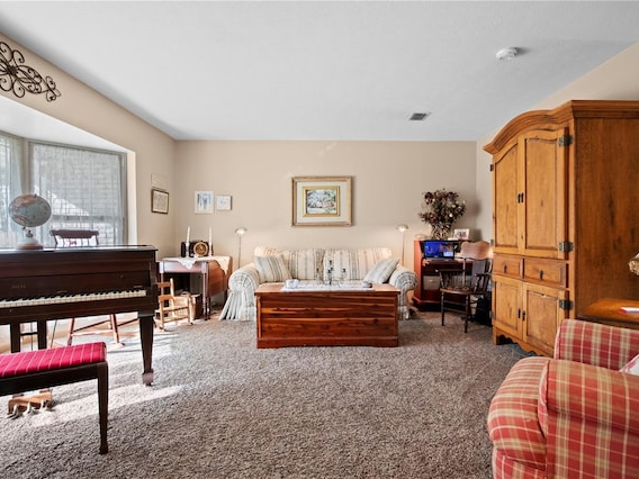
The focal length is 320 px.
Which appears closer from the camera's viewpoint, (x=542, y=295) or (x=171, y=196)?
(x=542, y=295)

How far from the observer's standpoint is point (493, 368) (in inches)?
101

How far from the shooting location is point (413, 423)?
1844 mm

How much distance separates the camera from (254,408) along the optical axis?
204 cm

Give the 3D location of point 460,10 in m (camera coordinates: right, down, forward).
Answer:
(0.90, -1.46, 2.00)

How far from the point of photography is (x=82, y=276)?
206 cm

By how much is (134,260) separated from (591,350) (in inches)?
103

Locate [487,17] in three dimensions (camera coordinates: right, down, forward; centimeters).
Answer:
(110, -145, 205)

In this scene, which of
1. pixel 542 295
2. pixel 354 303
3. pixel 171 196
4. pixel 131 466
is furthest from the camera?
pixel 171 196

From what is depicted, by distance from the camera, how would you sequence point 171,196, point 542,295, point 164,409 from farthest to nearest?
point 171,196, point 542,295, point 164,409

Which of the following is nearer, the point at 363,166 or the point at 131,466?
the point at 131,466

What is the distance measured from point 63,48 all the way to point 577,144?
3.89 meters

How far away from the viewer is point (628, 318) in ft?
5.40

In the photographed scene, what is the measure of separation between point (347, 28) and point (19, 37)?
239cm

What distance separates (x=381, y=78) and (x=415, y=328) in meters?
2.65

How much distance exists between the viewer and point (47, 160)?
142 inches

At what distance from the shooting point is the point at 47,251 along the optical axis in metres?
2.00

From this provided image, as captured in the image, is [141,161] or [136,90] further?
[141,161]

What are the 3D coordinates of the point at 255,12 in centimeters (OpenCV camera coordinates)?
(-41, -146, 208)

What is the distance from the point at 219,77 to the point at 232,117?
1.07m

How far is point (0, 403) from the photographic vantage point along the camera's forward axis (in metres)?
2.19

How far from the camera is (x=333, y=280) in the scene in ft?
12.5

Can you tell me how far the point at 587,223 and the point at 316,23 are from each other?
232cm
